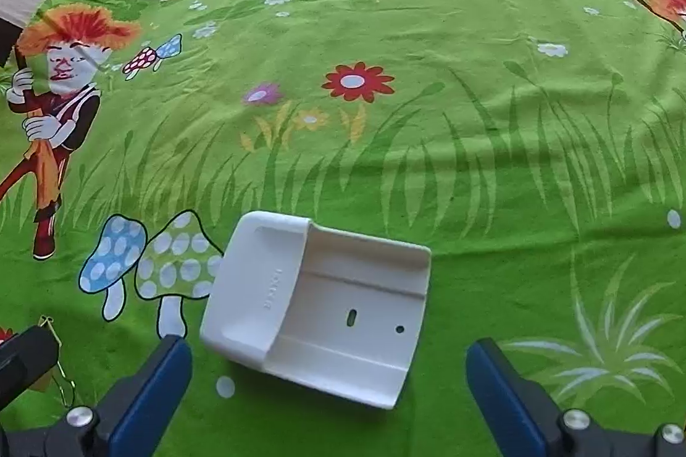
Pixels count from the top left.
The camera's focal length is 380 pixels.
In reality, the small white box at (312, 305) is 8 cm wide.
